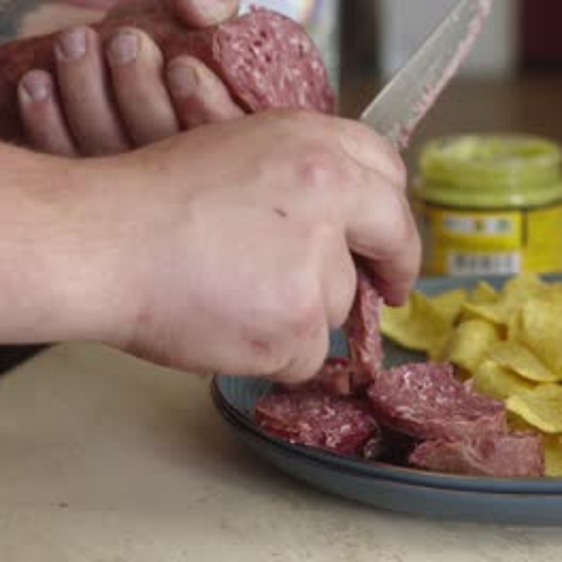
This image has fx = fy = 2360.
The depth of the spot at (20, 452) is 94.7cm.
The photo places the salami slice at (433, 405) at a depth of 89.0cm.
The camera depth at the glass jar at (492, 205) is 117.5cm.
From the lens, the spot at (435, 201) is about 118.9cm away.
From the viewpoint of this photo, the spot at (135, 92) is 94.9cm away.
